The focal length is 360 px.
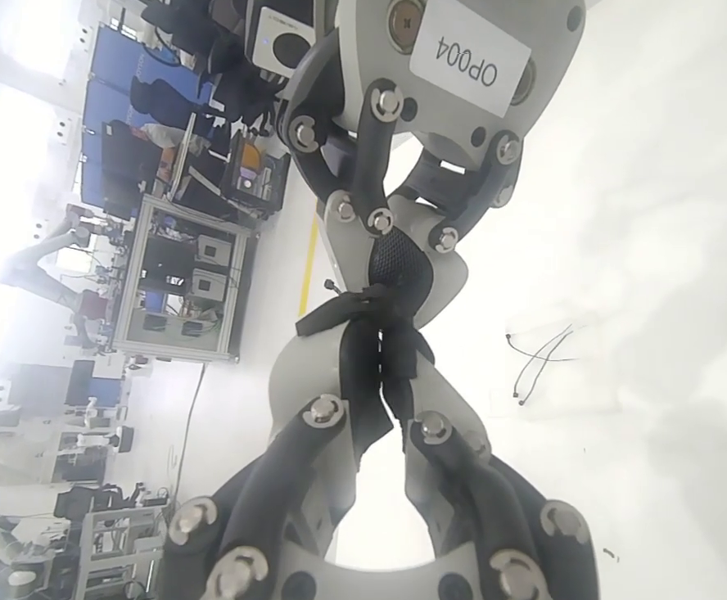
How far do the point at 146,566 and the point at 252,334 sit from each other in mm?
2342

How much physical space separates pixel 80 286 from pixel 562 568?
4.010 metres

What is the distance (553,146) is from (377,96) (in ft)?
1.225

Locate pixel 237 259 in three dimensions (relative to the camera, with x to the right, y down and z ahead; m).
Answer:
(-1.089, -0.324, 3.304)

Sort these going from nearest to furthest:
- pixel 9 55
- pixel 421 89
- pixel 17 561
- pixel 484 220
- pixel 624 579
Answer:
pixel 421 89
pixel 624 579
pixel 484 220
pixel 17 561
pixel 9 55

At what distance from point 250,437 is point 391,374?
2.868m

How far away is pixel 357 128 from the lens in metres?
0.108

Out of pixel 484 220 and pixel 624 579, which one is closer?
pixel 624 579

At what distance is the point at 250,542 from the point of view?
6.2 cm

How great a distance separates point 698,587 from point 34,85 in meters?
5.942

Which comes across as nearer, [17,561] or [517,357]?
[517,357]

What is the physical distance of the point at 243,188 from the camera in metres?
3.003

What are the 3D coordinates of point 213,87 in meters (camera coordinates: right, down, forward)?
(-1.417, -1.988, 3.779)

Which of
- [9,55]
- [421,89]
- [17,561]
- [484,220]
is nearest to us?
[421,89]

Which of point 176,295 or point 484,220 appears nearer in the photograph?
point 484,220

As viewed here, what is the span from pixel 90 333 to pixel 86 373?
6.342 feet

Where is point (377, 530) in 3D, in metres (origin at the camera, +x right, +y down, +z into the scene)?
(0.021, 0.320, 0.473)

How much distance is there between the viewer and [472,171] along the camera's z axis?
0.130 meters

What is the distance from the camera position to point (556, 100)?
40.9cm

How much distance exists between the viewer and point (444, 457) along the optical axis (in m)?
0.078

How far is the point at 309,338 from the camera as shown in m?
0.120

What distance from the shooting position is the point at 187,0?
347.3cm

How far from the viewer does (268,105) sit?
3.637 metres
